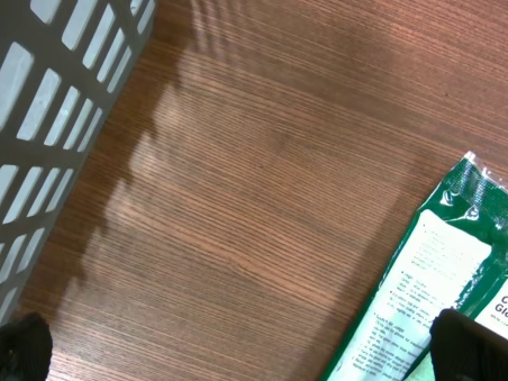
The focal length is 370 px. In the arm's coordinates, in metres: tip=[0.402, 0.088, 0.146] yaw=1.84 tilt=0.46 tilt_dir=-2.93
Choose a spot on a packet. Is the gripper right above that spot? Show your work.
Packet: pixel (486, 262)
Where the gripper would land: (234, 253)
Offset right in the picture ~ 0.170 m
Offset up in the picture ~ -0.003 m
Picture right, in the arm's axes = (cos(yaw), sin(yaw)) = (cos(1.84), sin(1.84)) = (-0.266, 0.964)
Picture up, in the arm's axes = (-sin(yaw), cos(yaw)) = (-0.964, -0.266)
Move = offset right * picture right + offset up * picture up = 0.170 * (-0.266, 0.964) + (-0.003) * (-0.964, -0.266) = (-0.042, 0.165) m
Goal = tip + move = (0.402, 0.088) + (-0.042, 0.165) = (0.360, 0.253) m
Distance to move = sqrt((-0.042)**2 + 0.165**2) = 0.170 m
Lined up (within 0.02 m)? 0.170 >= 0.02, so no
